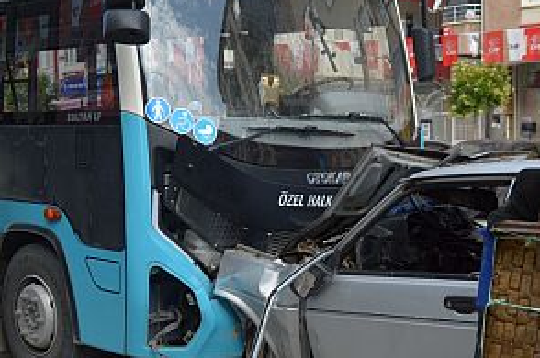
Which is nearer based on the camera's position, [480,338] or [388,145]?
[480,338]

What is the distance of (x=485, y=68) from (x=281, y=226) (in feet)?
76.9

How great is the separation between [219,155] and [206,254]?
62 centimetres

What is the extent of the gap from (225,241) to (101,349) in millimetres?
1105

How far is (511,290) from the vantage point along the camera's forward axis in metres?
4.49

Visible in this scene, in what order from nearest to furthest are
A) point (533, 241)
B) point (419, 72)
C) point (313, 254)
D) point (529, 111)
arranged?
point (533, 241)
point (313, 254)
point (419, 72)
point (529, 111)

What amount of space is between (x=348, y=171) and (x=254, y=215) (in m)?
0.86

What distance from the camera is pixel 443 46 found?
32.2 meters

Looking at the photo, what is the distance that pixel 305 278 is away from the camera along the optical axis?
19.3ft

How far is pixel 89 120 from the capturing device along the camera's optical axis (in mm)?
6769

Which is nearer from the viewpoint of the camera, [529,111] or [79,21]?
[79,21]

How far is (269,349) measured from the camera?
6.15 meters

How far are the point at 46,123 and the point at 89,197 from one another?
0.70 metres

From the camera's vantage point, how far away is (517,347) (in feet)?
14.5

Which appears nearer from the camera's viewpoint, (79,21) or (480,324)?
(480,324)

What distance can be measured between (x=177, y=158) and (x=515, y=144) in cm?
204

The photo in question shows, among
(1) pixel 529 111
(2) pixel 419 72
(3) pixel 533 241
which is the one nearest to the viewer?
(3) pixel 533 241

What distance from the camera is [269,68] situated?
6.95m

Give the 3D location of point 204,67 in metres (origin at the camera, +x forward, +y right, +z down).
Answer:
(6.69, -0.41, -0.70)

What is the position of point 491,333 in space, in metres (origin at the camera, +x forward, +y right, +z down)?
(4.52, 0.96, 0.67)

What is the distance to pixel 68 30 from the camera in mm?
6918

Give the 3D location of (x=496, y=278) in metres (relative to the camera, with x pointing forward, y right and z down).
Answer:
(4.56, 0.99, 0.43)

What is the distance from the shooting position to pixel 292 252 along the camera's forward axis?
630 centimetres
